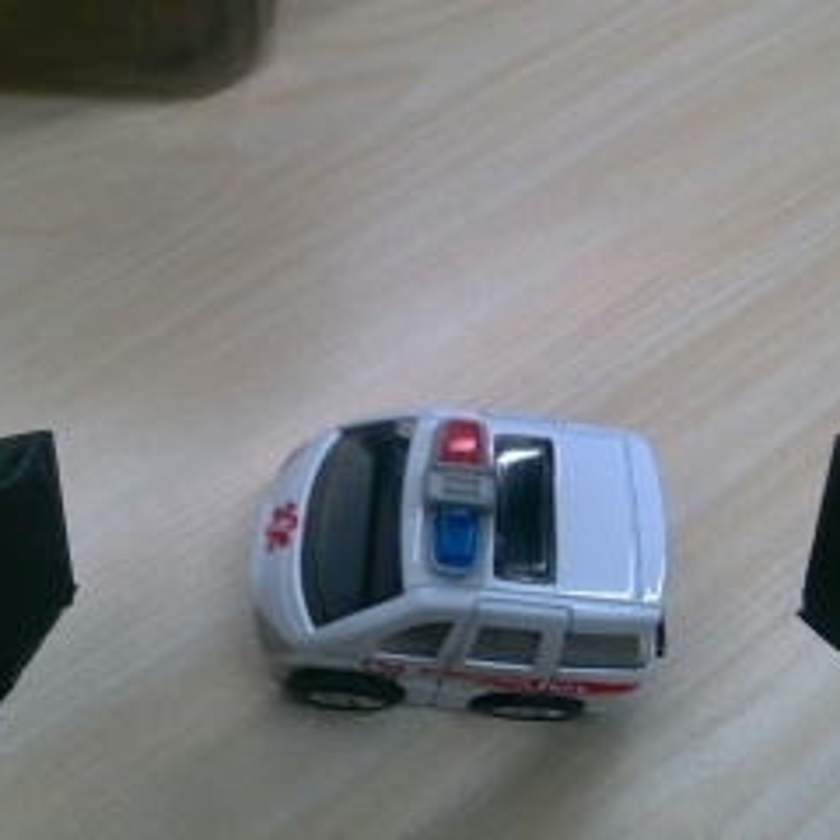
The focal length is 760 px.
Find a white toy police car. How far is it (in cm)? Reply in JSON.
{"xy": [463, 537], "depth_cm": 10.2}
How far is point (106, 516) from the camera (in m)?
0.142
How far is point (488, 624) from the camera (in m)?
0.102
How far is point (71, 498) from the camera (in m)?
0.144
